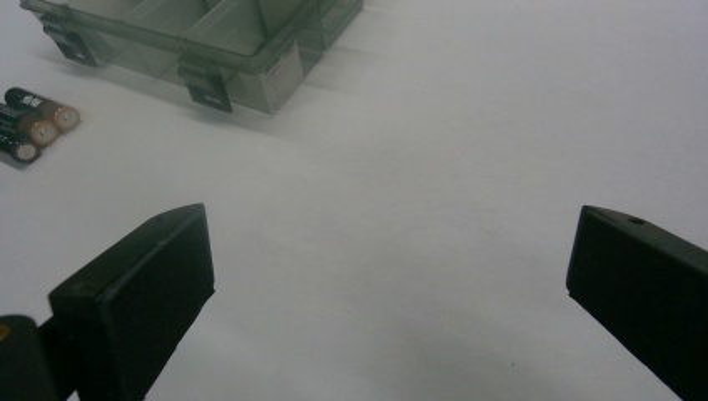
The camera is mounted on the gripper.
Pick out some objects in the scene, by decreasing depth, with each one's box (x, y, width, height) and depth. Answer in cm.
- black battery: [5, 87, 75, 45]; 21.4 cm
- black battery: [0, 104, 58, 43]; 20.8 cm
- clear plastic organizer box: [22, 0, 340, 114]; 17.9 cm

